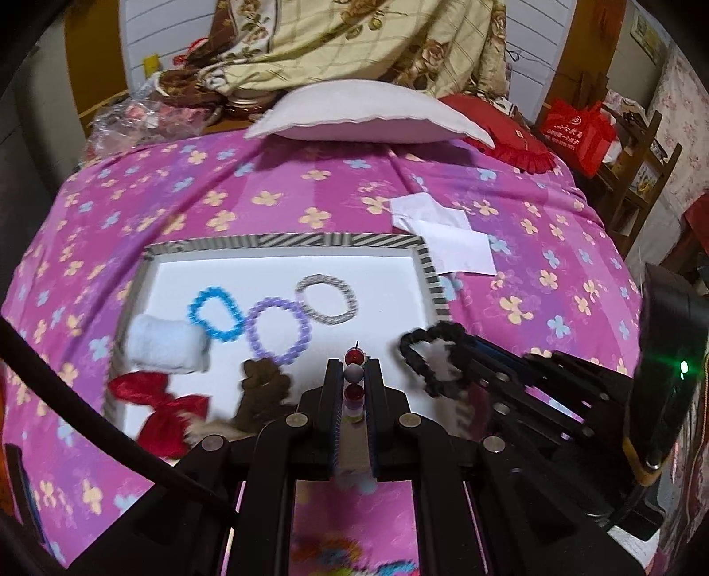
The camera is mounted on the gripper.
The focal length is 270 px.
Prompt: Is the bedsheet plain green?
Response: No, the bedsheet is pinkish-purple with flowers on it.

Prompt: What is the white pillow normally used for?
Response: It is normally used to rest your head on.

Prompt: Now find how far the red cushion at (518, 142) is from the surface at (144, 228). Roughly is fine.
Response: 786 mm

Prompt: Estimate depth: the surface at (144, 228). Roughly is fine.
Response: 315 mm

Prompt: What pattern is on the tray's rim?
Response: Stripes

